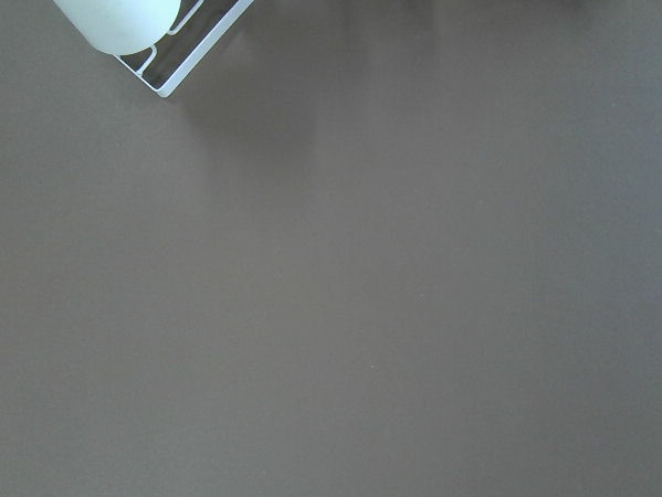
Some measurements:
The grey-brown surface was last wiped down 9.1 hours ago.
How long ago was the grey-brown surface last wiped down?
It was last wiped down 9.1 hours ago.

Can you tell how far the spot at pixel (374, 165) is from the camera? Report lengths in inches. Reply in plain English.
I'd say 15.8 in.

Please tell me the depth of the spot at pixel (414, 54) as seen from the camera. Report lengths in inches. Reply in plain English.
It's 16.0 in away.

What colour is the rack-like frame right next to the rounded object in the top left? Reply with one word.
White

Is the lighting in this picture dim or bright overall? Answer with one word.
Dim

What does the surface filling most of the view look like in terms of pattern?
It is a plain grey-brown surface with no bold pattern, just a few tiny pale specks.

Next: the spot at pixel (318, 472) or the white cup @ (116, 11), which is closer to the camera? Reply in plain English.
The white cup @ (116, 11), I think.

